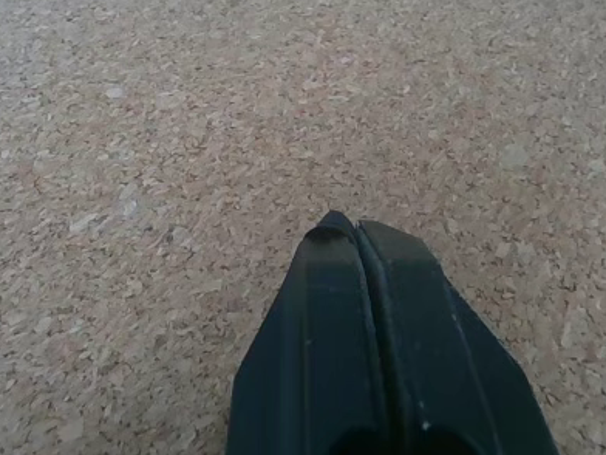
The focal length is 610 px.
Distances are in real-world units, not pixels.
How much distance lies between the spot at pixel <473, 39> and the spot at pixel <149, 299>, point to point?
0.097 meters.
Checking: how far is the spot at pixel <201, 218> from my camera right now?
0.111 meters.
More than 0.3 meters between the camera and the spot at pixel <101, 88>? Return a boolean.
False
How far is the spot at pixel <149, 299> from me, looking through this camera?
0.101 meters.
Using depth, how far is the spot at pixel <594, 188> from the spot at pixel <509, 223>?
0.020 meters.
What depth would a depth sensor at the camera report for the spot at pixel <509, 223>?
0.111 meters.
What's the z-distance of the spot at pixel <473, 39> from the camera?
0.144 meters.
